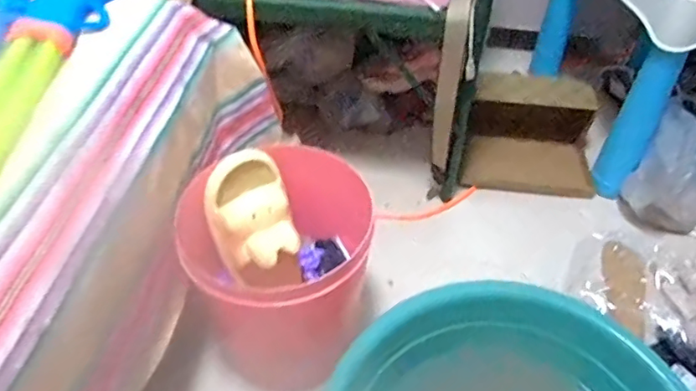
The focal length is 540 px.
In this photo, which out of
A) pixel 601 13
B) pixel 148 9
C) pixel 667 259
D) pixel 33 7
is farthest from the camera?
pixel 601 13

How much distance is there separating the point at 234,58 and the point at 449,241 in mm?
488

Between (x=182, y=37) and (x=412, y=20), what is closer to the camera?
(x=182, y=37)

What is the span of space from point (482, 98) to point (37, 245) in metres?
0.856

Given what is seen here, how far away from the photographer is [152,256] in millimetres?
648

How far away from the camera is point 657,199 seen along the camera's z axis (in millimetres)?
951

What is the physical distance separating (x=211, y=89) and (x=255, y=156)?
0.110m

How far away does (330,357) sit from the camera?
32.19 inches

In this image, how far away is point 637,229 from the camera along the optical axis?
971 mm

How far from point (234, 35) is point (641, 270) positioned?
0.767m

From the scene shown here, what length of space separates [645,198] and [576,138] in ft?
0.606

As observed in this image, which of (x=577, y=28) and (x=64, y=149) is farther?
(x=577, y=28)

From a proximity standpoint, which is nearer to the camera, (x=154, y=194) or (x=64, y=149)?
(x=64, y=149)

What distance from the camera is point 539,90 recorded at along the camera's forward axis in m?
1.056

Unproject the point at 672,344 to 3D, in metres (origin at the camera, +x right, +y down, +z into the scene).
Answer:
(0.510, 0.235, 0.815)

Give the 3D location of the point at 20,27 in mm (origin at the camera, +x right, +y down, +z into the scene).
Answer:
(-342, -179, 603)

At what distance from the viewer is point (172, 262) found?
0.687 meters

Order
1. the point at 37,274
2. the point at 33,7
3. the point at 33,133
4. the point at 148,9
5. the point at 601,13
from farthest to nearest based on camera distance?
the point at 601,13 > the point at 148,9 > the point at 33,7 > the point at 33,133 > the point at 37,274

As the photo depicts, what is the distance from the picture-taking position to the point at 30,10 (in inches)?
24.49

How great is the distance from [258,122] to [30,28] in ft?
1.026

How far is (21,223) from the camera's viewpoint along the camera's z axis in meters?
0.499

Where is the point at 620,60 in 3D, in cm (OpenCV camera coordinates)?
(63.5, -31.4, 119.1)

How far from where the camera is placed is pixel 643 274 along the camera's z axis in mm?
896
